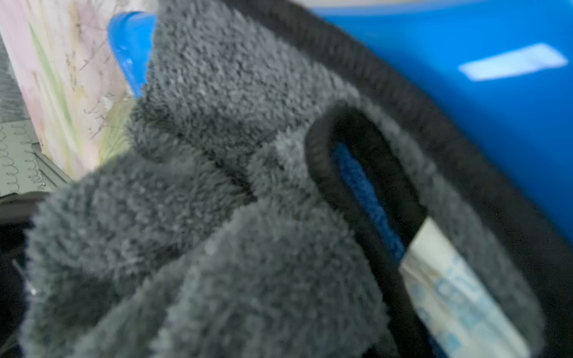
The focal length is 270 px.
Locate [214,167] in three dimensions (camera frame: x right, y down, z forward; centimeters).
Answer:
(-1.9, -0.3, 7.7)

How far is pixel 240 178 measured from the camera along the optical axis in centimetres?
7.8

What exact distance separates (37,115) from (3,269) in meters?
0.385

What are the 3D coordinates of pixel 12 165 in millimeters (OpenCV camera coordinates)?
(-452, -22, 520)

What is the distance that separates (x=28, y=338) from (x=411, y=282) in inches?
3.69

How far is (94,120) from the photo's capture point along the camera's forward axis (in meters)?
0.292

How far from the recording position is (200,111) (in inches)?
3.23

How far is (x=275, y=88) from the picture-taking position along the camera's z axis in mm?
75

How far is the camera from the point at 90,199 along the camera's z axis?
0.237 ft

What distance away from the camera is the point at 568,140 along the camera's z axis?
5.4 cm

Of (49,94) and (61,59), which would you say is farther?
(49,94)

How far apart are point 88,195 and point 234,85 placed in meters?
0.044

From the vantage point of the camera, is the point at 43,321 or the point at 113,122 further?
the point at 113,122

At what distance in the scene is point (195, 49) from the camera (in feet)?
0.259

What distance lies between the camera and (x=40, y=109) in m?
0.413

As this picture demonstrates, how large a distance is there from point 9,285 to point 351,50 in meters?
0.183

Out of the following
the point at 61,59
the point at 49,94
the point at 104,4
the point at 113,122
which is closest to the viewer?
the point at 104,4

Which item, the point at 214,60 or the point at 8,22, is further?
the point at 8,22

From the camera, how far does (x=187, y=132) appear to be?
84 millimetres

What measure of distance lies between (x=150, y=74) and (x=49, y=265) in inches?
2.05

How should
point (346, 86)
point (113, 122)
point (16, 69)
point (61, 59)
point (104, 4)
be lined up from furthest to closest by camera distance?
point (16, 69) → point (61, 59) → point (113, 122) → point (104, 4) → point (346, 86)

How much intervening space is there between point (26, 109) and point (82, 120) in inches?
11.45

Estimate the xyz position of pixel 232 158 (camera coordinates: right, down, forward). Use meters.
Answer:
(-0.014, -0.006, 0.079)
